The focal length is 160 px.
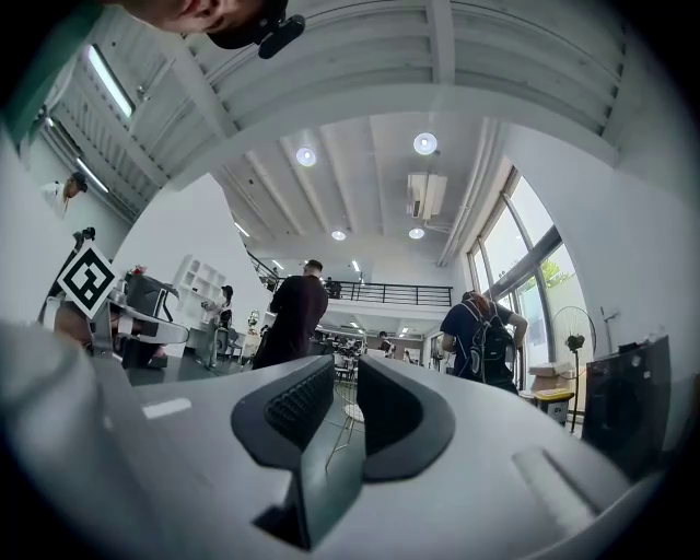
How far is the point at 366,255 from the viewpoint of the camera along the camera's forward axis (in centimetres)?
729.8

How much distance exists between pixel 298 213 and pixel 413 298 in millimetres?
6043

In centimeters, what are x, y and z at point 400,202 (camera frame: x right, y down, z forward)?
(192.6, -251.6, 544.8)

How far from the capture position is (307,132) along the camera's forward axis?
3.938m

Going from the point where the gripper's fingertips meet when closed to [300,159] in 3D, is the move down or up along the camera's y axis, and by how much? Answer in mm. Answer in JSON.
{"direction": "up", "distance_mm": 2924}

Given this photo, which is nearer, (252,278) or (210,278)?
(210,278)

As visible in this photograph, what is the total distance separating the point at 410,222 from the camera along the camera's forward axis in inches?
240.44

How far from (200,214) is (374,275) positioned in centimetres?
604.4

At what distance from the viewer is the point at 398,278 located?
642.0 cm

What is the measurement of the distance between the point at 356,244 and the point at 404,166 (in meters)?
4.056

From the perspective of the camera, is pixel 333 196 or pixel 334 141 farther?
pixel 333 196

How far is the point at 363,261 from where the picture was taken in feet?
24.225

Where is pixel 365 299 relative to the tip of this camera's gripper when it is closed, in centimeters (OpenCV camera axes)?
(77.0, 94.7, 634.3)

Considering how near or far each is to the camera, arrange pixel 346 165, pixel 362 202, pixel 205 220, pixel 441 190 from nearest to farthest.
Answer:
pixel 205 220 < pixel 441 190 < pixel 346 165 < pixel 362 202

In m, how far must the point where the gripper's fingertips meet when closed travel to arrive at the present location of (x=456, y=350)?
1.355

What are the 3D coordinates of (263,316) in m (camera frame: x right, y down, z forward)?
(-2.687, 1.382, 4.920)

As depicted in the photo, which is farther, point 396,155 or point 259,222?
point 259,222

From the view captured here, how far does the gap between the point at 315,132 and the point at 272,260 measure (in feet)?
23.229

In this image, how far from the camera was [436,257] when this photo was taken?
626.7cm

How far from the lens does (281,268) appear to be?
956.1 cm

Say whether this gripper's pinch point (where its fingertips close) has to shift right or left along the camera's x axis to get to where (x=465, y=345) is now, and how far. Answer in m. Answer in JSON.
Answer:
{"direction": "right", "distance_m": 0.843}

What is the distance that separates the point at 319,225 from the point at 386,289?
4.217 metres

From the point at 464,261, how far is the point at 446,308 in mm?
1718

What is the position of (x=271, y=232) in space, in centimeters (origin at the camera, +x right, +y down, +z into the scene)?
(-402.9, -223.7, 836.3)

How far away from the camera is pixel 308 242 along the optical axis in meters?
8.238

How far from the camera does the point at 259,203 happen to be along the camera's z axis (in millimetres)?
6577

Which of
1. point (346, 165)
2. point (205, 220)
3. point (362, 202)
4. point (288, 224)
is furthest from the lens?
point (288, 224)
